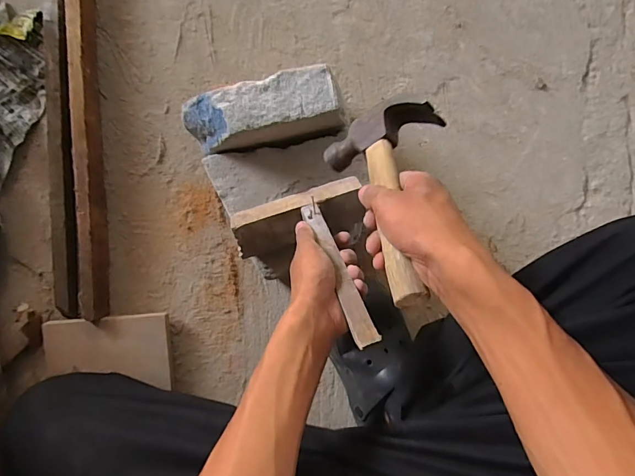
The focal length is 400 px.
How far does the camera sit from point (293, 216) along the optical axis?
1.644 ft

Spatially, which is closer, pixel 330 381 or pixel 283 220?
pixel 283 220

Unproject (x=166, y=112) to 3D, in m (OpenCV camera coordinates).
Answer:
(-0.226, -0.187, 0.604)

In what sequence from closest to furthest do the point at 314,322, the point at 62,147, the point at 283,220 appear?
the point at 314,322
the point at 283,220
the point at 62,147

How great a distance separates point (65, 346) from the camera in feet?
1.912

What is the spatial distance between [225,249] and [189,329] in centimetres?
13.4

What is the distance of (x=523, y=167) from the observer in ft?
2.025

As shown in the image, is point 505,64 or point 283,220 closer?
point 283,220

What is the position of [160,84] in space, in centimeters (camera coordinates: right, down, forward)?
(-23.4, -23.0, 60.3)

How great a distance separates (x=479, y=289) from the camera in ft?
0.864

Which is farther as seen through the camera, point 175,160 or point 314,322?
point 175,160

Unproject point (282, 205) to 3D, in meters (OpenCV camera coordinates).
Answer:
(-0.044, -0.041, 0.503)

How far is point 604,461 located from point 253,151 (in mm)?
467

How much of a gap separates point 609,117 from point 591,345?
52.4cm

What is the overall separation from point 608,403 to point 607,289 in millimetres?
70

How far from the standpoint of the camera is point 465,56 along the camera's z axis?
24.10 inches

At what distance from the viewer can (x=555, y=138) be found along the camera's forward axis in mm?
617

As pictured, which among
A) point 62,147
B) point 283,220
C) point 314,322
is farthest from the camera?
point 62,147

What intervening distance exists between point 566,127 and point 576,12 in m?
0.174

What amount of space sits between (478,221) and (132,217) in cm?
52.8

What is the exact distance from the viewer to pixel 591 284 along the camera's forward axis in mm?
270

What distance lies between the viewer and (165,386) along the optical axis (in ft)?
1.925

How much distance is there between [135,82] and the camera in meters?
0.602
